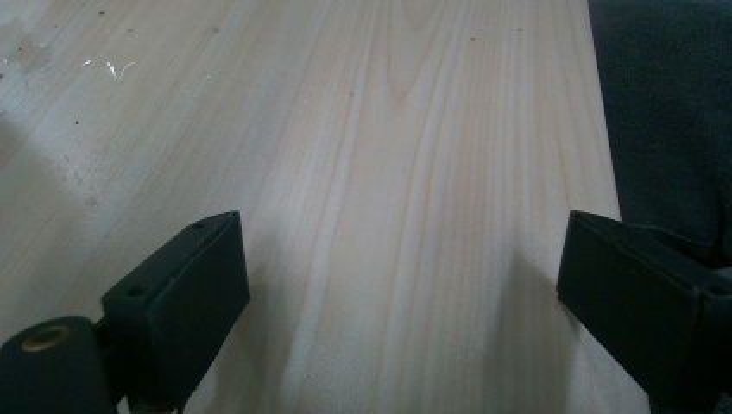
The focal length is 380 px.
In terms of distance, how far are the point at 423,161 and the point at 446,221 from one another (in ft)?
0.074

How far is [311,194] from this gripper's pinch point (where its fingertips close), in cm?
2.9

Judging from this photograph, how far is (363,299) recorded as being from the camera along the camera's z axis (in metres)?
0.101

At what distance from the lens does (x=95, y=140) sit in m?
0.125

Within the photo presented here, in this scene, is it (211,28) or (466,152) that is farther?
(211,28)

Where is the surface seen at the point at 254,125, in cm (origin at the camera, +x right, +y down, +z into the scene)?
(-3.8, -2.8, 12.8)

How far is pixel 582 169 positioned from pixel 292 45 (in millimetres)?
115

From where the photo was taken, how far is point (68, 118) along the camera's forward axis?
0.423 ft

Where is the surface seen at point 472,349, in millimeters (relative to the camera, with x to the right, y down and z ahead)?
(27, 36, 95)

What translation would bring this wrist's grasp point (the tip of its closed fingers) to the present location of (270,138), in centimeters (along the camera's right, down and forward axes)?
(-4.2, -3.0, 1.2)

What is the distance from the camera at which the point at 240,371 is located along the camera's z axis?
0.092 m

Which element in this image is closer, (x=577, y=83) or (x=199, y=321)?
(x=199, y=321)

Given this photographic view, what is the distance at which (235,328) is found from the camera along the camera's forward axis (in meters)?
0.097

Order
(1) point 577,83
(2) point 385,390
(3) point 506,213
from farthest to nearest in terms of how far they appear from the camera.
(1) point 577,83, (3) point 506,213, (2) point 385,390

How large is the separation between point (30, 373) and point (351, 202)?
0.263ft

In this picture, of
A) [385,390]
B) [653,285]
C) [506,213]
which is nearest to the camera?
[653,285]

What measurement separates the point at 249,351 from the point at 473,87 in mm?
115

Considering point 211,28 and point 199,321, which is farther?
point 211,28

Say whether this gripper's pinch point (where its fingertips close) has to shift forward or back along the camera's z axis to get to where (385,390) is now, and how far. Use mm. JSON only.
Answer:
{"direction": "back", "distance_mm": 23}

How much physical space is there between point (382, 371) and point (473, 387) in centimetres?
2.3

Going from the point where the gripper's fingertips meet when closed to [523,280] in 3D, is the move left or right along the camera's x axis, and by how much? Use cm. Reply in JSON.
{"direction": "right", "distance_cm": 3.4}

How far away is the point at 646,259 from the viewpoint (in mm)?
61

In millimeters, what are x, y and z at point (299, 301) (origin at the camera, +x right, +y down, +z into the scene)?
(-18, 25, 100)

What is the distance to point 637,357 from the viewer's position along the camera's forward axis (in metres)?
0.063

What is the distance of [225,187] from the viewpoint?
11.7 centimetres

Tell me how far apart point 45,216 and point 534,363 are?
144 mm

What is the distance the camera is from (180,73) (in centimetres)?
14.0
